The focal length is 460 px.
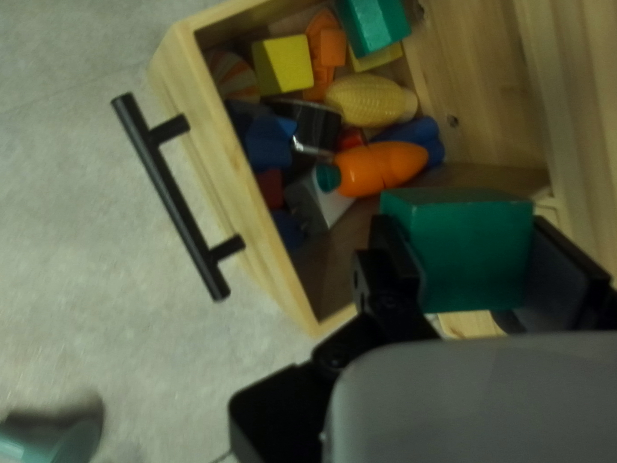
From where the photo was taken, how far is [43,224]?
0.962 ft

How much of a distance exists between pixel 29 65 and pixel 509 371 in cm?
31.5

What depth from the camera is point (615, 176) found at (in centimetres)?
28.2

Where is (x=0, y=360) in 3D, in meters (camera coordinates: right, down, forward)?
(-0.209, 0.088, 0.295)

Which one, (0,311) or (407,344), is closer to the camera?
(407,344)

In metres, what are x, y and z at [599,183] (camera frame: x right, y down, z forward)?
(0.167, -0.028, 0.278)

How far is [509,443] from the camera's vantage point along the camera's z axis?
6.6 cm

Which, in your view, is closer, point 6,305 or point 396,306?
point 396,306

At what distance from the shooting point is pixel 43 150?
28.7 centimetres

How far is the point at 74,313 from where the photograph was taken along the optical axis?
311mm

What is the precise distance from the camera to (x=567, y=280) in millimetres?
130

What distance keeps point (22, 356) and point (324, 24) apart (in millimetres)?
311

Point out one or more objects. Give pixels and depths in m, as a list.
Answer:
- carrot [379,167]: 0.314 m
- green block [465,254]: 0.149 m
- drawer handle [175,197]: 0.253 m

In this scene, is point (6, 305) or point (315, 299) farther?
point (6, 305)

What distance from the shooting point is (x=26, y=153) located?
28.3 centimetres

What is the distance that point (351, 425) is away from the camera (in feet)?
0.233

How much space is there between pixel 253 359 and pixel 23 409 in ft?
0.561

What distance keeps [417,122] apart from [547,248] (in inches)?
9.26
